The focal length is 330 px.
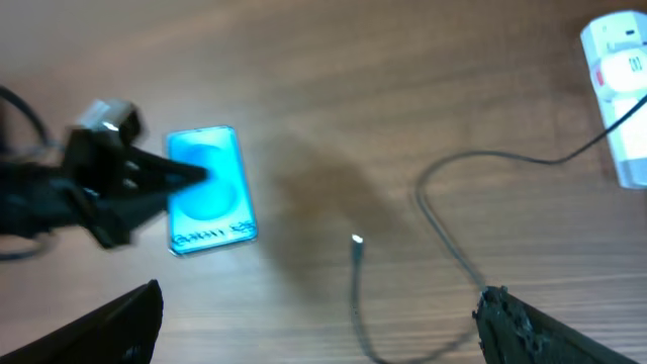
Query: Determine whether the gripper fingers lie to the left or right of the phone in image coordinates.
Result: right
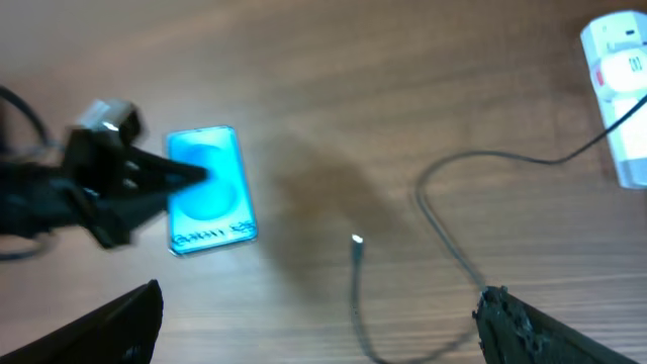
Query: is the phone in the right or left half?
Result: left
